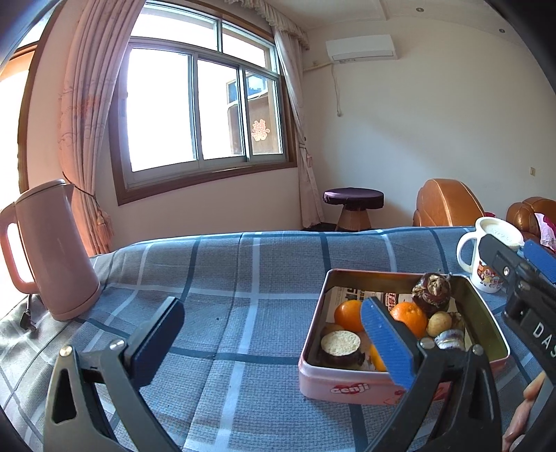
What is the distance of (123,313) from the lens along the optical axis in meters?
0.247

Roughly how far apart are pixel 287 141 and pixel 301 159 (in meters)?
0.253

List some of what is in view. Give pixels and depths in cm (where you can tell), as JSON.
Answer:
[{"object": "dark bulb", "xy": [433, 290], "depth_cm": 16.0}, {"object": "mug", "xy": [479, 273]}, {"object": "tin", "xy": [348, 388], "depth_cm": 12.1}, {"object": "small tan fruit", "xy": [439, 323], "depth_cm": 14.5}, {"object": "whole kettle", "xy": [52, 250]}]

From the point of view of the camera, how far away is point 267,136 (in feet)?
6.484

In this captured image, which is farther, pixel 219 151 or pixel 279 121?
pixel 279 121

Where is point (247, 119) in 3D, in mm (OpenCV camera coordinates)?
(-205, -1013, 1618)

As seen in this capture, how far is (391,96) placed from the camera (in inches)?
65.14

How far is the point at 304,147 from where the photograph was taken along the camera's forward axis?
2.194 metres

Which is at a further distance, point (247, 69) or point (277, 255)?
point (247, 69)

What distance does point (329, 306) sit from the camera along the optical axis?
0.821 feet

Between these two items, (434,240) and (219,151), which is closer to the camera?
(434,240)

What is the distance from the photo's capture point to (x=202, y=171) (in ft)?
4.404

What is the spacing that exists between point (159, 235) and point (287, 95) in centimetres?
190.5

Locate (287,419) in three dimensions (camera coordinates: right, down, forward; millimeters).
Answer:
(12, 145, 125)

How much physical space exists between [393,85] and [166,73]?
2.189 m

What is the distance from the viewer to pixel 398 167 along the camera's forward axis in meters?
1.935

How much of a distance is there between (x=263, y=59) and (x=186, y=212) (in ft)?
6.460

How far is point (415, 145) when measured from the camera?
173.0cm
